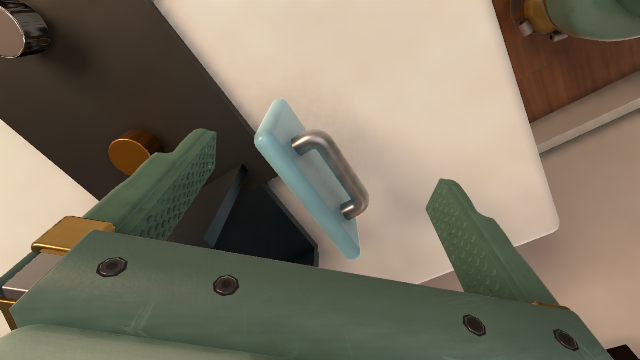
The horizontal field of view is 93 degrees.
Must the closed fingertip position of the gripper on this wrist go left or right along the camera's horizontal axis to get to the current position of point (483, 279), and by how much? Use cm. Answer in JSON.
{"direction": "right", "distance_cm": 5.3}

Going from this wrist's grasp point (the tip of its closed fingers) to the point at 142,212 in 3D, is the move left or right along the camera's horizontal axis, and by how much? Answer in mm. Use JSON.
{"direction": "left", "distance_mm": 55}

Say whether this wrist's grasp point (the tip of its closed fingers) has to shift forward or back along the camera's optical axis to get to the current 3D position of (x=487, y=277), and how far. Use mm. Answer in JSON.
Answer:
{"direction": "back", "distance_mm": 49}

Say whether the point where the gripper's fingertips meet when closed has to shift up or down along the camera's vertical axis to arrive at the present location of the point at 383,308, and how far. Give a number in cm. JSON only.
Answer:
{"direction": "down", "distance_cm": 3.0}

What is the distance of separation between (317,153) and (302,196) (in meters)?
0.05

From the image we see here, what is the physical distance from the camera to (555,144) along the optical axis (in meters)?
0.89

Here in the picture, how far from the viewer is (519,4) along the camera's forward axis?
73.2 centimetres

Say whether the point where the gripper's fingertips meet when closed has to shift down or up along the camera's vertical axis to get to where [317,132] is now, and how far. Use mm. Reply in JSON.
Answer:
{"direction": "up", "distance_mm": 19}

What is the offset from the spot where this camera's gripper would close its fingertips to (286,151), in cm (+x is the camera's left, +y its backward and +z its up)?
(1.9, 1.5, 0.9)

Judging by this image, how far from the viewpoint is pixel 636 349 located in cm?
49.3

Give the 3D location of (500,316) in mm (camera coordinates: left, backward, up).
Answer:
(-39, -65, -29)

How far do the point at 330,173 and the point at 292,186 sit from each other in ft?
0.16

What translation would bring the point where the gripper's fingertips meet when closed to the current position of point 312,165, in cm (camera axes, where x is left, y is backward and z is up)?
(0.8, -1.0, 0.4)

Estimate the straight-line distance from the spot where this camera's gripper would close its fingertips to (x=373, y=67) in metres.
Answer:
0.09

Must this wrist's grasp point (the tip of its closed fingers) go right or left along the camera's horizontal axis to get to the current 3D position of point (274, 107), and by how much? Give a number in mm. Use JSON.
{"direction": "left", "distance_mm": 28}

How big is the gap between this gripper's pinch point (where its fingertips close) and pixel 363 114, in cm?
7.6

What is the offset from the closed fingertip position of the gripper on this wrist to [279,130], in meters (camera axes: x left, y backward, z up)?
(0.023, 0.010, 0.020)

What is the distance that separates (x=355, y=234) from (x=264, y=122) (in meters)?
0.08

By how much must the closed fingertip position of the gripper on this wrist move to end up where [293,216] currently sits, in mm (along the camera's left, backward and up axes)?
(26, -103, -35)

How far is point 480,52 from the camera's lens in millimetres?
189
